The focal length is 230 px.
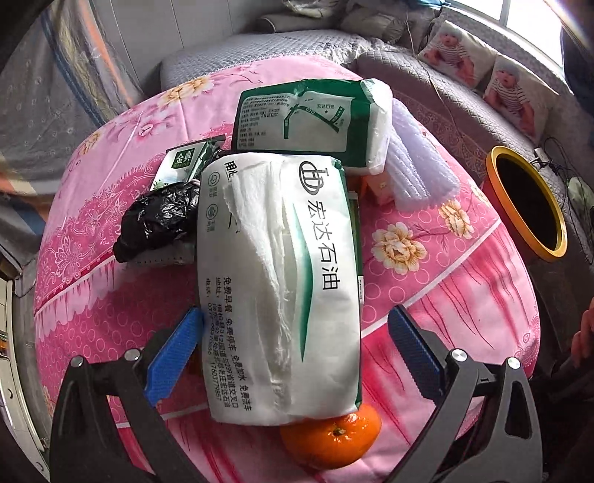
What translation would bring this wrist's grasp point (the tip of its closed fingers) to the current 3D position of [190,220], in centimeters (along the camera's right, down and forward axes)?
(-7.9, -5.0, 2.7)

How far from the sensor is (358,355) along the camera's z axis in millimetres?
109

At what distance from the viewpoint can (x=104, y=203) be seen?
0.237 m

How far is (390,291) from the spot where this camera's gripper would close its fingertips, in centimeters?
9.0

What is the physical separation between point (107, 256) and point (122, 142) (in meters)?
0.247

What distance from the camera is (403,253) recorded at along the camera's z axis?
0.188 metres

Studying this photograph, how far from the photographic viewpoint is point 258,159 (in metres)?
0.114

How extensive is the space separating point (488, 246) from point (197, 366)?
299 millimetres

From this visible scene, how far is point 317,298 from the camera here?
0.101 meters

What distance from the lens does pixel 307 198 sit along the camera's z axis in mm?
114

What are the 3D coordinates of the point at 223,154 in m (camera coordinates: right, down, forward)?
(-0.071, -0.085, 0.203)

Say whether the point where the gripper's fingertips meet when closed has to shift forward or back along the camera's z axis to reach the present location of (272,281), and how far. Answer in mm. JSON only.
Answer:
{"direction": "back", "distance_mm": 35}

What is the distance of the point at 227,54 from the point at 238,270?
47.06 inches

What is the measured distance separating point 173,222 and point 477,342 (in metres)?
0.270

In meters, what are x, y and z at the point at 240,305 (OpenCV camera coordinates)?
(-0.025, 0.028, 0.096)

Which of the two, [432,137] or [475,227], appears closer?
[475,227]

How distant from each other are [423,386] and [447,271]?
144mm

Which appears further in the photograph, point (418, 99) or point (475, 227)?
point (418, 99)

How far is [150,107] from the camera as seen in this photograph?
349mm

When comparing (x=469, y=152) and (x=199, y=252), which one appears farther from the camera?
(x=469, y=152)

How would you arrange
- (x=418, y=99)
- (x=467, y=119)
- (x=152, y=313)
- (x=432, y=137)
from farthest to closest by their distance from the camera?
(x=418, y=99) → (x=467, y=119) → (x=432, y=137) → (x=152, y=313)

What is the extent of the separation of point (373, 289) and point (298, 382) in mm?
107

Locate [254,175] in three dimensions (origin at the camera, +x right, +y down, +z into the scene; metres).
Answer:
(-0.021, -0.033, 0.108)

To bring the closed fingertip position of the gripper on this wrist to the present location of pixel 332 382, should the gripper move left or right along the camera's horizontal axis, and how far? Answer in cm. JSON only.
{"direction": "right", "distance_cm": 1.8}

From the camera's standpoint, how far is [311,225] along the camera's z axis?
109 millimetres

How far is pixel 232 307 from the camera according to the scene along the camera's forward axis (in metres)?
0.096

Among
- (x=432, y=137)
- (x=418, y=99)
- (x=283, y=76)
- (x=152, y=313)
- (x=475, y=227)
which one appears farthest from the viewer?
(x=418, y=99)
